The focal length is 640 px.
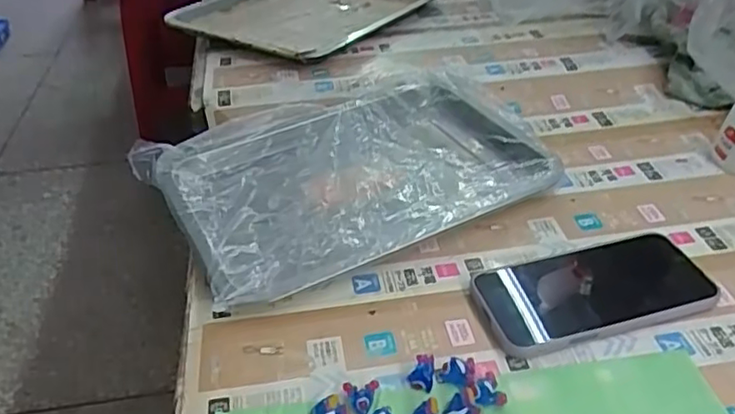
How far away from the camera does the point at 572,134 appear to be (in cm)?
64.9

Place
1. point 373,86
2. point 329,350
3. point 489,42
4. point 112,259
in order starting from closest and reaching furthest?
point 329,350
point 373,86
point 489,42
point 112,259

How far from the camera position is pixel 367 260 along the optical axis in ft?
1.545

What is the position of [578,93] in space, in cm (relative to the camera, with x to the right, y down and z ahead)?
(23.0, -12.3, 69.9)

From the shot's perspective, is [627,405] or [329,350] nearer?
[627,405]

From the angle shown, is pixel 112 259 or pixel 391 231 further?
pixel 112 259

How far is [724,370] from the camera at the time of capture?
408mm

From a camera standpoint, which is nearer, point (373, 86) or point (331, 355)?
point (331, 355)

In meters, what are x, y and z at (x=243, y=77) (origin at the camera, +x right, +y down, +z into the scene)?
(-0.139, -0.146, 0.720)

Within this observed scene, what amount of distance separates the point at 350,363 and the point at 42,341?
1.414m

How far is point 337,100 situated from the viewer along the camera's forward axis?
2.179 feet

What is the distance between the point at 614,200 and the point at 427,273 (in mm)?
190

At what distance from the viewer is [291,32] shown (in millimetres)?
883

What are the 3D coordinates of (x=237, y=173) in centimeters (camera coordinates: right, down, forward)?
(-11.7, -3.0, 57.9)

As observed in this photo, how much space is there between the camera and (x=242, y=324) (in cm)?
44.7

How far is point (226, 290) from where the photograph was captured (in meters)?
0.439

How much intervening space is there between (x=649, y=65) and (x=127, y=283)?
133.9cm

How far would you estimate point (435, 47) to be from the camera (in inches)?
30.81

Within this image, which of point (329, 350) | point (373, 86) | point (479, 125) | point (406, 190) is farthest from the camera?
point (373, 86)

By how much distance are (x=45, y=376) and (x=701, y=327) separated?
1.353 m

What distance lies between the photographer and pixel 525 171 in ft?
1.812

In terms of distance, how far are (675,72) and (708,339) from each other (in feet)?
1.260

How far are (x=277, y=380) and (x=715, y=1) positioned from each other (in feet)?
1.878
